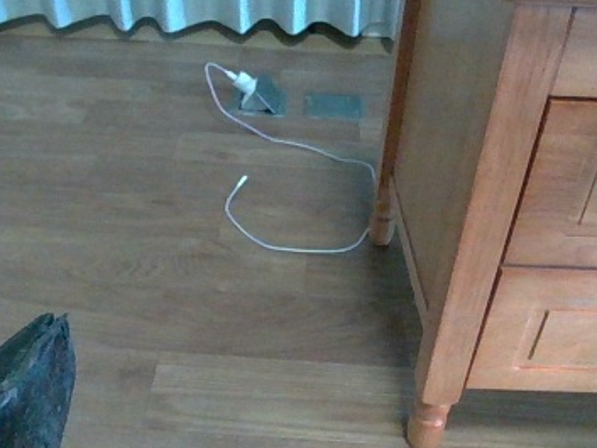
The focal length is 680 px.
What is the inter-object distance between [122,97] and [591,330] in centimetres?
107.2

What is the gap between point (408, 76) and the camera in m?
0.817

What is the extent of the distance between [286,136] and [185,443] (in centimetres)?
71.0

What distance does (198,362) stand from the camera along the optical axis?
0.815m

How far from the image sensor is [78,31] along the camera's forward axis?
168.6 cm

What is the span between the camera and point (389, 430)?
0.747 m

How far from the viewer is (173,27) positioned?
1.660 m

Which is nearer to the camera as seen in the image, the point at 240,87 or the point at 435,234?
the point at 435,234

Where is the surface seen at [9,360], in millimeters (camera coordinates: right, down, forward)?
(-36, 17, 82)

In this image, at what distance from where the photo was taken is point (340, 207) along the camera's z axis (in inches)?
43.54

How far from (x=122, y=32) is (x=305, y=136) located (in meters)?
0.683

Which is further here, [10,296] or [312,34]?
[312,34]

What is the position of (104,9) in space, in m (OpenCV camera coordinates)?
(-0.484, -0.534, 1.644)

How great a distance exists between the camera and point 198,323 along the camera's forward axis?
2.855ft

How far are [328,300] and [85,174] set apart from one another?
49.5 cm

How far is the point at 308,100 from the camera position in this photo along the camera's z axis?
142.9cm

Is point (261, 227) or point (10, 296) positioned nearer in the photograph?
point (10, 296)
